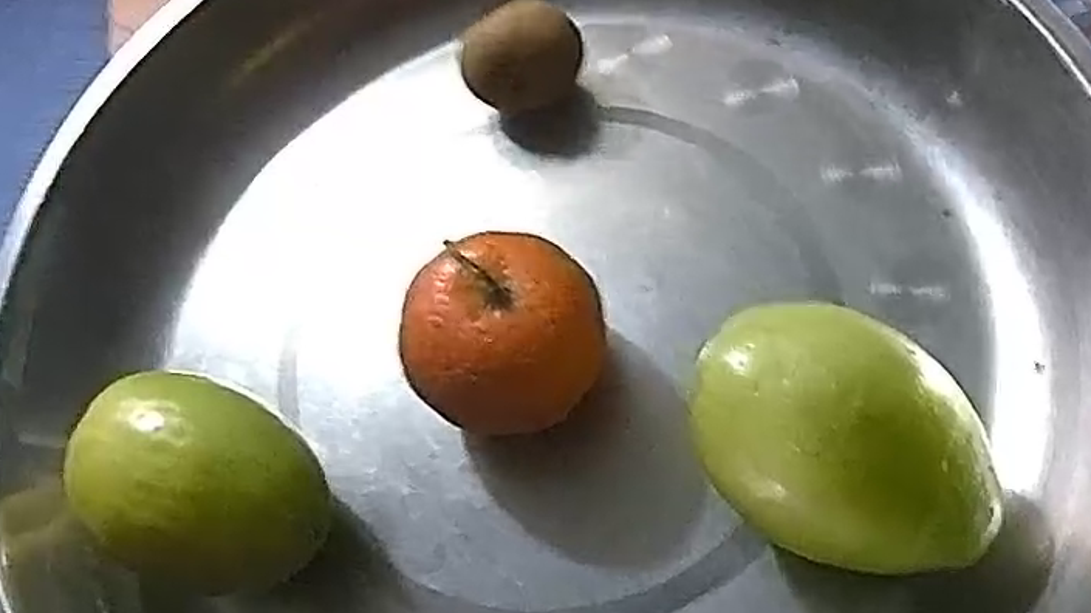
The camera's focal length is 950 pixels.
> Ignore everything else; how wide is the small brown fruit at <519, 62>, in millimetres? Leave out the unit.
27
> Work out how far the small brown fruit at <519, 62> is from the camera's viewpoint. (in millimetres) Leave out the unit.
192
